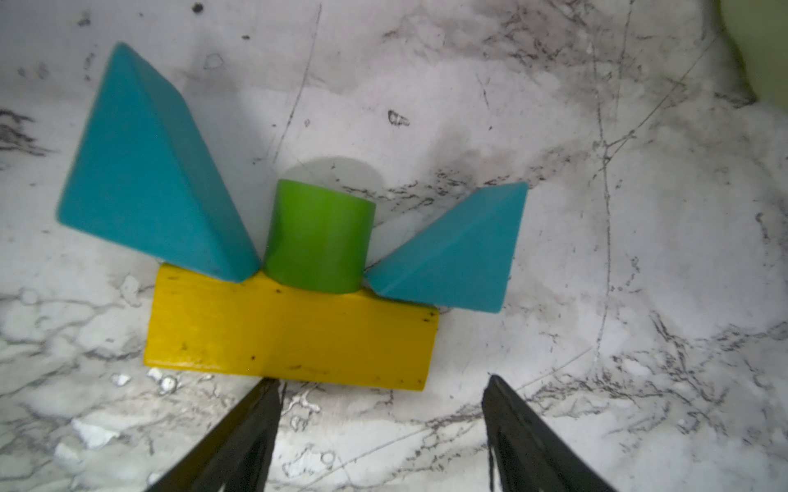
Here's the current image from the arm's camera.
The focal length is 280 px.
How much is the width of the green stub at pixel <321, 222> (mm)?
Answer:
~32 mm.
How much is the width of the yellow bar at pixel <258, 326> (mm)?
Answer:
~27 mm.
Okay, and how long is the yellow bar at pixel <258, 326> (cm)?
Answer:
~8.6 cm.
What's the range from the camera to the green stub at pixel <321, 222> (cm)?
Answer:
~8.6 cm.
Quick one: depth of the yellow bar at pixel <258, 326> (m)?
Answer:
~0.084 m.
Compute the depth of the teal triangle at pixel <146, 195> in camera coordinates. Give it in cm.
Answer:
~6.5 cm.
